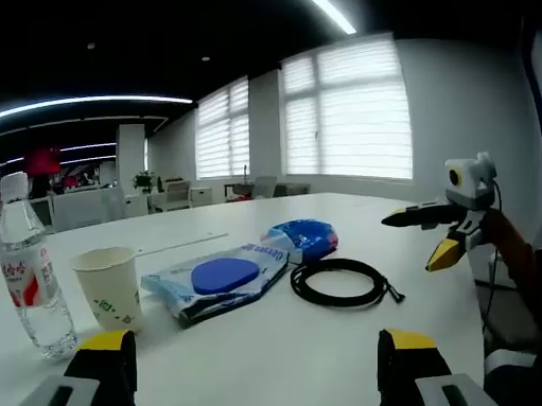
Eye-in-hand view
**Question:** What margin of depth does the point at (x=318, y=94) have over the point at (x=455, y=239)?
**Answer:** Approx. 235 cm.

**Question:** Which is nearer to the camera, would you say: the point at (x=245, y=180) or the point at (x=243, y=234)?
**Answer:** The point at (x=243, y=234).

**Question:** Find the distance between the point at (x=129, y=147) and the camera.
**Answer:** Approx. 449 cm.

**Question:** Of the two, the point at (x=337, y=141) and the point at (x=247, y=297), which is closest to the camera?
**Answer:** The point at (x=247, y=297).

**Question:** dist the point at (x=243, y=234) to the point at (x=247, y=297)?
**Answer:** Approx. 34 cm.

